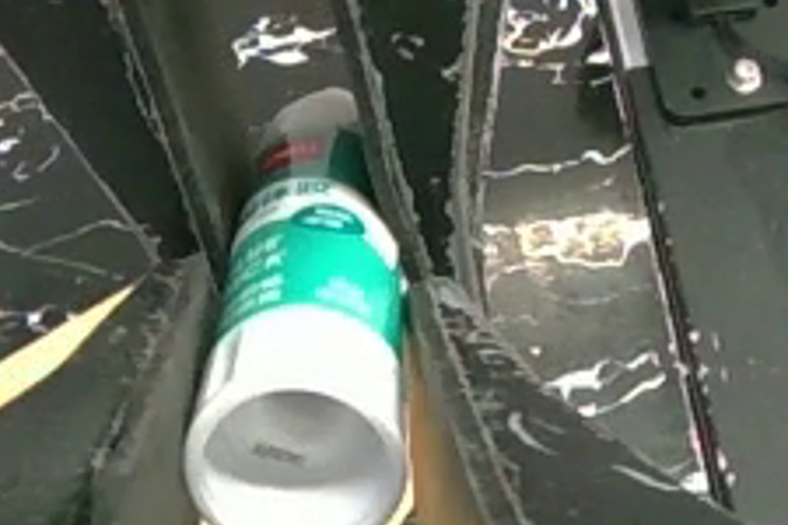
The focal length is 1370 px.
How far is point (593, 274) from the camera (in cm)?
54.9
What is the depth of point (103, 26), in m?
0.138
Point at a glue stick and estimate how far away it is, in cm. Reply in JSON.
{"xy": [295, 463], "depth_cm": 12.1}
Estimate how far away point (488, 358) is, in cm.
11.8
